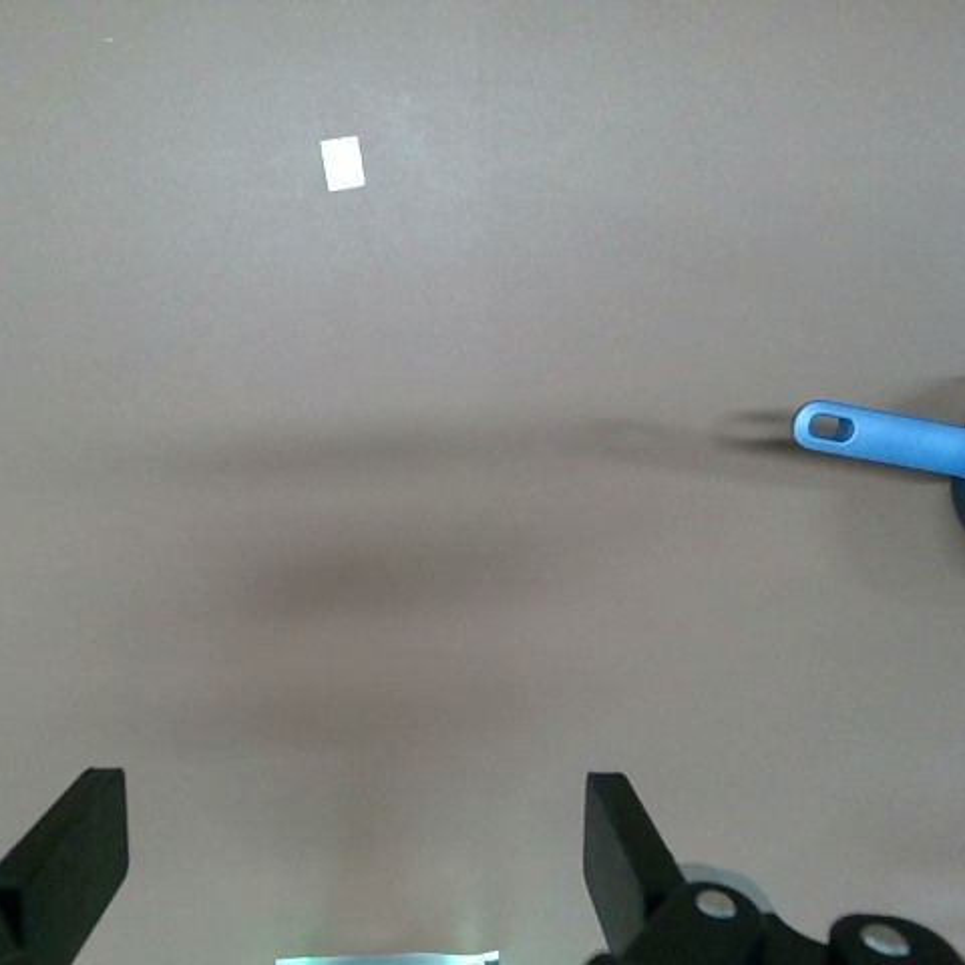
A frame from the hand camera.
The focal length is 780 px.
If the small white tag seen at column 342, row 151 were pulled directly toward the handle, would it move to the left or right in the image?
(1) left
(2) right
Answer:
(2)
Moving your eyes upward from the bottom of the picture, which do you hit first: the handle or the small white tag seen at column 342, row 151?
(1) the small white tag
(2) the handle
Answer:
(2)
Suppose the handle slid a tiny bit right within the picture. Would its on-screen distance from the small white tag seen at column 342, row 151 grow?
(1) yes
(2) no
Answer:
(1)
